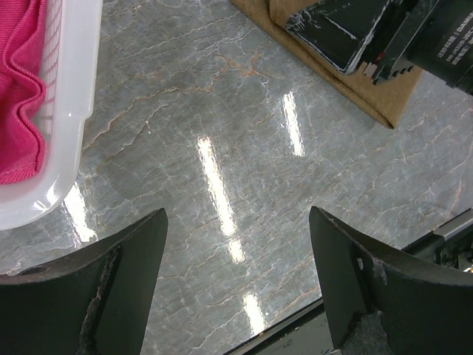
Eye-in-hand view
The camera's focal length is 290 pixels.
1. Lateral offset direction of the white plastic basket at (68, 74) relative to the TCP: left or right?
Left.
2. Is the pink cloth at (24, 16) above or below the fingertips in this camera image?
Above.
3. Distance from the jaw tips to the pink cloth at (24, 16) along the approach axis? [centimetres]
12.8 centimetres.
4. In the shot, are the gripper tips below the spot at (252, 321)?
No.
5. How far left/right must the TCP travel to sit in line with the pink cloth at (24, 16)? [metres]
Left: 0.145 metres.
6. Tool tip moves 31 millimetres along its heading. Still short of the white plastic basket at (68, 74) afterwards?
Yes.
